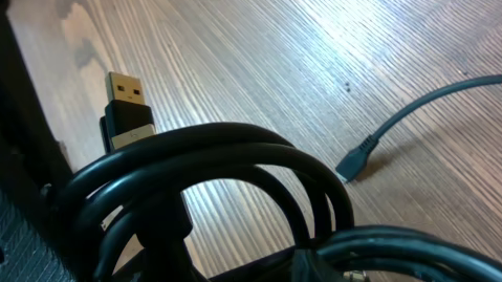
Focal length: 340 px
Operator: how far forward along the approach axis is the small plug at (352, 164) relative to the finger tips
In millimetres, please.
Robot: About 155 mm along the axis.
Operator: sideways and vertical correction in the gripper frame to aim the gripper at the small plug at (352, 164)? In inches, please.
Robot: It's 3.6 in to the right and 2.0 in down in the gripper's frame.
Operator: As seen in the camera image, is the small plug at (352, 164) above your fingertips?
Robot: Yes.
